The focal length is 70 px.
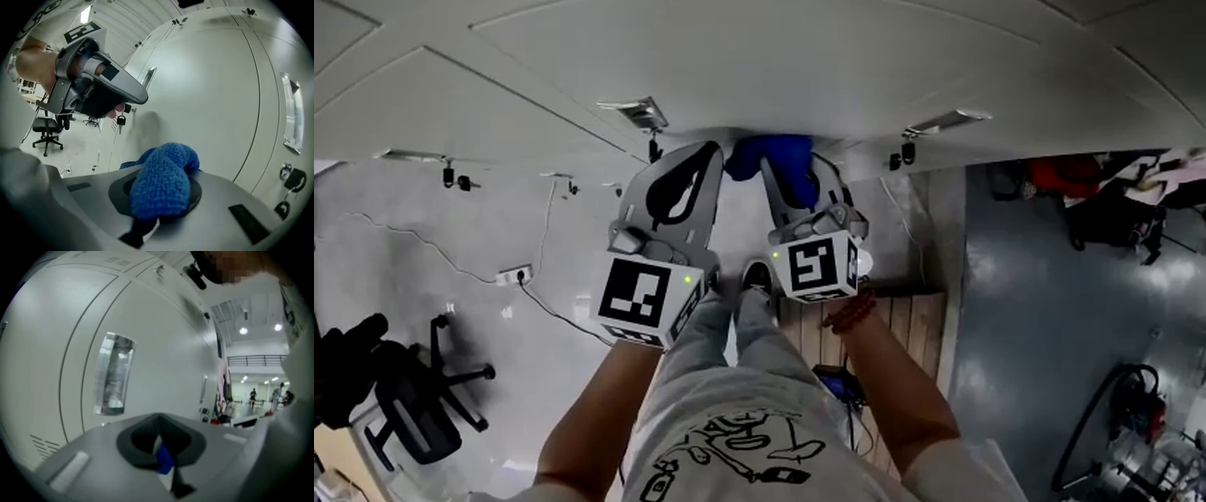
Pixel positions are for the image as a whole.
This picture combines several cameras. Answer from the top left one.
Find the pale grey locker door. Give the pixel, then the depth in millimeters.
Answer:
(210, 97), 84 millimeters

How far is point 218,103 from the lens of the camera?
76 mm

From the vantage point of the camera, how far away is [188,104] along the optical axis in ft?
0.338

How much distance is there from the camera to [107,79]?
74 mm

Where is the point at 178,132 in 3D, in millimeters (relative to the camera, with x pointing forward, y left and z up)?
(106, -30, -11)

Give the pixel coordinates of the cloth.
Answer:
[164, 179]

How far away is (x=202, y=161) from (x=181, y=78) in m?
0.135

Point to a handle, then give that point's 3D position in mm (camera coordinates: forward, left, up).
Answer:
[146, 75], at (189, 31, 142)

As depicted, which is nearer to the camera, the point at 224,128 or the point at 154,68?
the point at 224,128

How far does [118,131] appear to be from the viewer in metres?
0.234

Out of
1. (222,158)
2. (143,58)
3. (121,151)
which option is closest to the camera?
(222,158)

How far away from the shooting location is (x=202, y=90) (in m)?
0.092

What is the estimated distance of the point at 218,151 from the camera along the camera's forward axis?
69 millimetres

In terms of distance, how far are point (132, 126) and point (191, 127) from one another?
0.463 feet

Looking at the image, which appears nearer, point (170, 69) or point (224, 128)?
point (224, 128)

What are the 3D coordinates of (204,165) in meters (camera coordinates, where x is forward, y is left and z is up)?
(0.076, -0.057, -0.050)

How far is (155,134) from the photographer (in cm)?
13.2

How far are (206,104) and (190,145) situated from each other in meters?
0.059

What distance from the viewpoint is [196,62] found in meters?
0.103
